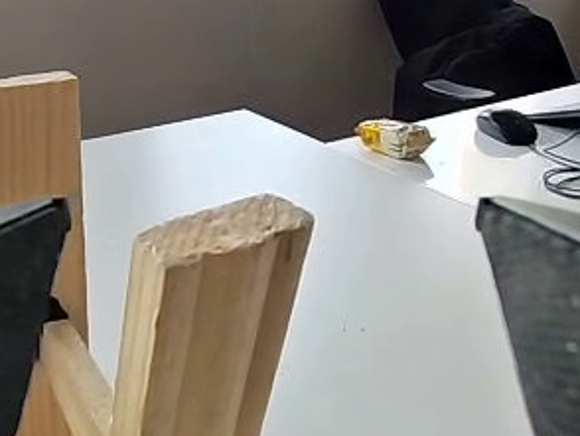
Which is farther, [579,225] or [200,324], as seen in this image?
[200,324]

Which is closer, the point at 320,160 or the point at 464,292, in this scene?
the point at 464,292

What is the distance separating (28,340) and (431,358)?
378 millimetres

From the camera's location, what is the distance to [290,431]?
0.374m

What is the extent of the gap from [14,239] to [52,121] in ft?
0.586

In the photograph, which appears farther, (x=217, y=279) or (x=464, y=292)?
(x=464, y=292)

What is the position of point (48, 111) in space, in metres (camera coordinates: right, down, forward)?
(-0.100, -0.044, 0.246)

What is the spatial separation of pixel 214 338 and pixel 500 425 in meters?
0.302

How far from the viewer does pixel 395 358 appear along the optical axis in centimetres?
43.3

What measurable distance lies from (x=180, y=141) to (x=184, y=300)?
2.577 ft

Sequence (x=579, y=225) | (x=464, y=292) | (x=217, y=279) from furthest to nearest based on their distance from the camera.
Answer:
(x=464, y=292) > (x=217, y=279) > (x=579, y=225)

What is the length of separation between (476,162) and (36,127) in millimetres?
622

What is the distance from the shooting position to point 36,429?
26.9 centimetres

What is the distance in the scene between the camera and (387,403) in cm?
39.3

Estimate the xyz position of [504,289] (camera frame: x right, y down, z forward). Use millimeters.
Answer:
(34, 11, 95)

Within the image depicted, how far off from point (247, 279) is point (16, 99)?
0.164 metres

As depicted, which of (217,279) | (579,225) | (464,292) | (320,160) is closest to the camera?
(579,225)

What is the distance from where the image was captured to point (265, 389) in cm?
14.8

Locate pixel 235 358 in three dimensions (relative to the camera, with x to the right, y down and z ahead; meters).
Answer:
(-0.012, 0.031, 0.136)

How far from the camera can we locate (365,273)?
1.757 ft

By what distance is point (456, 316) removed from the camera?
47.4 centimetres

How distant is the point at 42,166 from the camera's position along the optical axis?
0.249 metres

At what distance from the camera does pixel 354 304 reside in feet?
1.615
